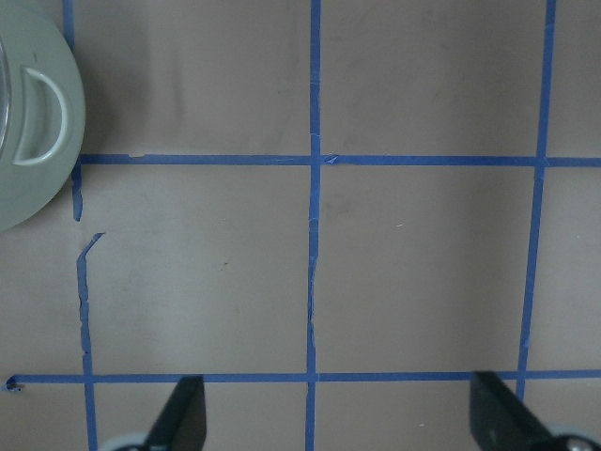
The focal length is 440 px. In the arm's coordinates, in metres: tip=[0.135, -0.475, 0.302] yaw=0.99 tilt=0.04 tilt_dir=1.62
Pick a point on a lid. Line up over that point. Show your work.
Lid: at (5, 86)
Going straight down, the gripper lands at: (305, 258)
Error right in the image ≈ -0.213 m
Error up in the image ≈ 0.150 m
Image right, in the arm's axes = (cos(yaw), sin(yaw)) = (cos(0.99), sin(0.99)) = (0.549, 0.836)
Image up, in the arm's axes = (-sin(yaw), cos(yaw)) = (-0.836, 0.549)
Move = error right × image right + error up × image up = -0.213 × (0.549, 0.836) + 0.150 × (-0.836, 0.549) = (-0.242, -0.096) m
Target = tip + move = (0.135, -0.475) + (-0.242, -0.096) = (-0.107, -0.571) m
Length of the move = √((-0.242)² + (-0.096)²) = 0.260 m
Already lined up (within 0.02 m)? 0.260 ≥ 0.02, so no
